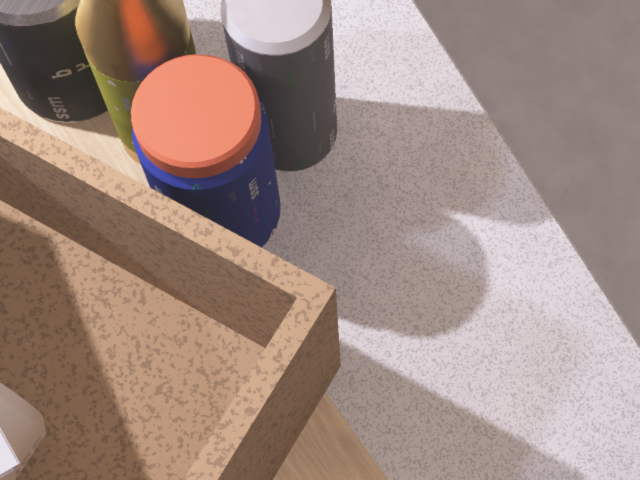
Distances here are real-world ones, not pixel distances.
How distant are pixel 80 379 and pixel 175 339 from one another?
5.4 centimetres

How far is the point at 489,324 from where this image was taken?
2.121 ft

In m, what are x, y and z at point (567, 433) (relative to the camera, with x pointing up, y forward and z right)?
(-0.100, 0.623, 0.128)

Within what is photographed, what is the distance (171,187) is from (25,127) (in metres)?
0.073

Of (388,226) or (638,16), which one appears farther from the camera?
(638,16)

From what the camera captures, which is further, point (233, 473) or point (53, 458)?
point (53, 458)

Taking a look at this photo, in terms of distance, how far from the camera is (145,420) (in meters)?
0.629

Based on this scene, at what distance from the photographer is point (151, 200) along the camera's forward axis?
548mm

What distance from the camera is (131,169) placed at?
688 mm

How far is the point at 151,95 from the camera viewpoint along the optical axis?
0.567m

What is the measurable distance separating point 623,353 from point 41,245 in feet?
1.055

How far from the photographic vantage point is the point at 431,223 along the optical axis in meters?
0.670

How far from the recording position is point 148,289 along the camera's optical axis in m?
0.657

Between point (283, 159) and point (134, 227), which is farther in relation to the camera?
point (283, 159)

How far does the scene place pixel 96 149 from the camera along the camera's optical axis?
2.277 ft

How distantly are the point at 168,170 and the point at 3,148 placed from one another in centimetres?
8.4

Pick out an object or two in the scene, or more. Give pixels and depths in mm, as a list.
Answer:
- jar (208, 144): 556 mm

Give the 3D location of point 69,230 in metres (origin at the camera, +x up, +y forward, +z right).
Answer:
(0.005, 0.652, -0.135)
